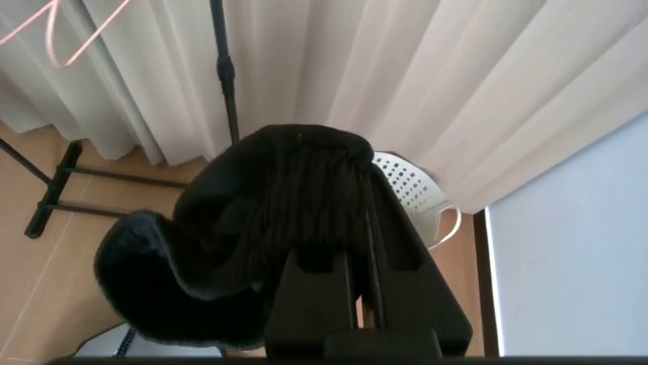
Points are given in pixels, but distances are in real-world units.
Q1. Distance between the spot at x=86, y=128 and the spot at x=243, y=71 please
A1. about 68.9 cm

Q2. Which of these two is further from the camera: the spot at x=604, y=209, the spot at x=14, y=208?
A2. the spot at x=14, y=208

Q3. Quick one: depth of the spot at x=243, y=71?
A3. about 91.6 cm

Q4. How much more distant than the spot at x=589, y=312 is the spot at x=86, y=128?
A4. about 28.3 cm

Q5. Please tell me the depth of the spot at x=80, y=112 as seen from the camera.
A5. about 110.4 cm

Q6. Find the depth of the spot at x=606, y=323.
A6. about 83.8 cm

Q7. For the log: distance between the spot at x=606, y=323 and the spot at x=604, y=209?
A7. about 30.0 cm

